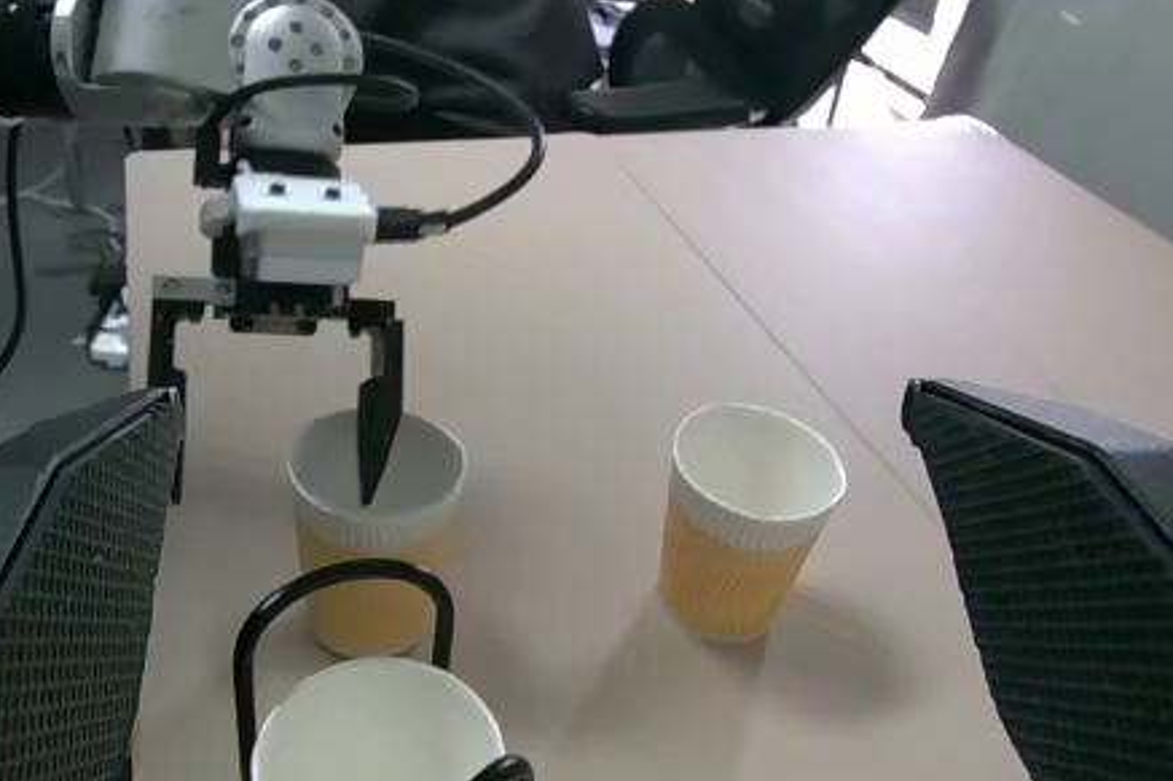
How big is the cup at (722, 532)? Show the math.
True span ≈ 10.0 cm
Endpoints: (678, 615), (785, 417)
Span in the image = √((785 − 678)² + (615 − 417)²) = 225 px
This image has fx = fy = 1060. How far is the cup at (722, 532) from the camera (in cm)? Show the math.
Distance from the camera = focal length × true span / span in the image = 1060 × 10.0 / 225 = 47.1 cm
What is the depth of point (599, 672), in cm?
44.6
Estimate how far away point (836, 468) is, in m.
0.43
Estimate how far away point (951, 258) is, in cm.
79.5
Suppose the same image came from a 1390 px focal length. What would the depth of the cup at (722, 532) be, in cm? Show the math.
Distance from the camera = focal length × true span / span in the image = 1390 × 10.0 / 225 = 61.8 cm
